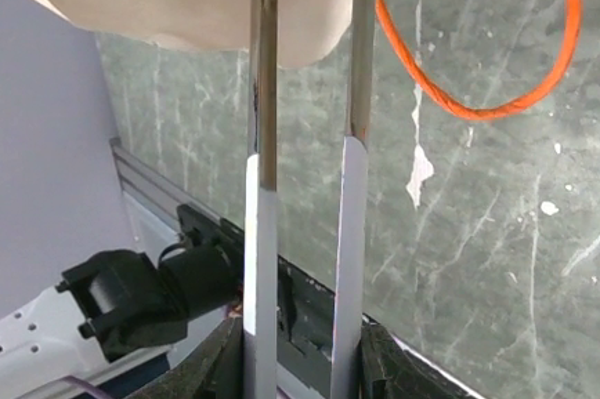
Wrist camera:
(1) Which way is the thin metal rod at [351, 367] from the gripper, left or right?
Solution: Right.
